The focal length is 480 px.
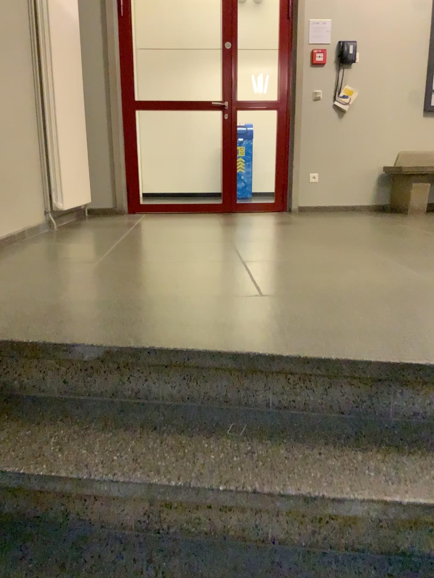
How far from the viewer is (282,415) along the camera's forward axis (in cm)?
126

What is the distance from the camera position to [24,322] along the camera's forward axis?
4.78ft

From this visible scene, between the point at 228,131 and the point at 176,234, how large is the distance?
2.02m

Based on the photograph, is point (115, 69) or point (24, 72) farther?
point (115, 69)

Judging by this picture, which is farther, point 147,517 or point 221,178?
point 221,178

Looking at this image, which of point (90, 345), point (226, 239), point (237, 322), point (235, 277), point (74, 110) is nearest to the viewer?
point (90, 345)

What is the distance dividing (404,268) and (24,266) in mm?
1792

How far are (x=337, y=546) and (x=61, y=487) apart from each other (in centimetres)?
61

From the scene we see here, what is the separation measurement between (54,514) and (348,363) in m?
0.79

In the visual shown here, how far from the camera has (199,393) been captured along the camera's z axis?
4.29 ft

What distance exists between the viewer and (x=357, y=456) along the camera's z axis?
3.56 ft

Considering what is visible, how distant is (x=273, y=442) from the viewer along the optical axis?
3.75 ft

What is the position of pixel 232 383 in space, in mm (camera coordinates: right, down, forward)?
(45, 270, 1287)

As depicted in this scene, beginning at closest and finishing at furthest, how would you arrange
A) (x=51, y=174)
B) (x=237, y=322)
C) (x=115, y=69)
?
(x=237, y=322) → (x=51, y=174) → (x=115, y=69)

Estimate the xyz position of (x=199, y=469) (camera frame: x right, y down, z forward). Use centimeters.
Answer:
(-4, 40, 104)

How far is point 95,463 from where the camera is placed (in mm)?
1065

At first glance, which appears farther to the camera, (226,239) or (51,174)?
(51,174)

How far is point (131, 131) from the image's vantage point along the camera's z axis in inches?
191

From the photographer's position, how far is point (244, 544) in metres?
1.04

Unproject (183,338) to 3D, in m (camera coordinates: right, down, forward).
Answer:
(-0.09, 0.16, 1.33)

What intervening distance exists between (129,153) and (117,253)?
8.35 ft

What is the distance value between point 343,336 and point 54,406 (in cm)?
82

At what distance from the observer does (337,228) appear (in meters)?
3.69
